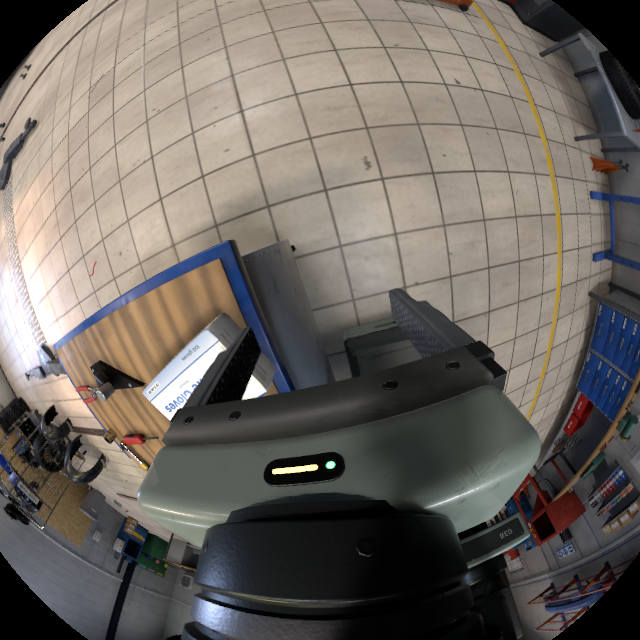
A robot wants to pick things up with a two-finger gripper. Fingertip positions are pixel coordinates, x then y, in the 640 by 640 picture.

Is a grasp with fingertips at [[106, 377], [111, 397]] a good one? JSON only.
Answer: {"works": true}

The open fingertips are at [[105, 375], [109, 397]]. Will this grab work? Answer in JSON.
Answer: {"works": true}

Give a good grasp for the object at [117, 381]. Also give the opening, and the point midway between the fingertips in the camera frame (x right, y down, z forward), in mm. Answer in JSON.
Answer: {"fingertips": [[94, 380], [119, 399]], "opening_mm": 80, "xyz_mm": [-454, 149, 347]}

